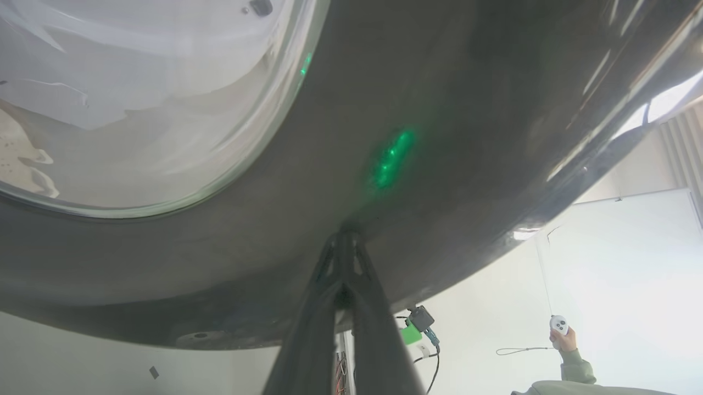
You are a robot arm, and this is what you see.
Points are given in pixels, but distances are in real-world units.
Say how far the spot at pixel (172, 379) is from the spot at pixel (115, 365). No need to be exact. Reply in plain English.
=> Best guess: 12 cm.
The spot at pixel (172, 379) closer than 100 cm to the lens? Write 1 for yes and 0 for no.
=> 1
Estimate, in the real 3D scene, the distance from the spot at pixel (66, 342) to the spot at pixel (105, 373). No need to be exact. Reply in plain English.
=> Approximately 9 cm.
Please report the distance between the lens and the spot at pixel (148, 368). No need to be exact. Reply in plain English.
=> Roughly 53 cm.
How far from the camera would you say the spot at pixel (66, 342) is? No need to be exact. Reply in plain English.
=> 42 cm from the camera.
